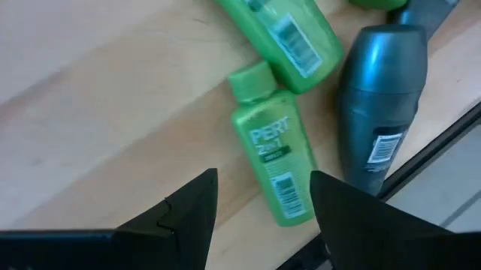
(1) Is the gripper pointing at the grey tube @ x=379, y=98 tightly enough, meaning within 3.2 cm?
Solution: nope
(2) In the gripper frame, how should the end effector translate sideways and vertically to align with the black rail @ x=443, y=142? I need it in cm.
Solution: right by 17.1 cm, down by 2.3 cm
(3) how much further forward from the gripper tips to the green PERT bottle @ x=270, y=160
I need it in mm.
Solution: 24 mm
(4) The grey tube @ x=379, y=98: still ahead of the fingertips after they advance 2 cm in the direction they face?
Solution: yep
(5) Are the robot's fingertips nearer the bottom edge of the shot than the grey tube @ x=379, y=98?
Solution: yep
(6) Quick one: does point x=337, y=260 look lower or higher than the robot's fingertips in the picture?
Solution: lower
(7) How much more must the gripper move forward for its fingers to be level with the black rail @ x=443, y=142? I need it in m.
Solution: 0.106 m
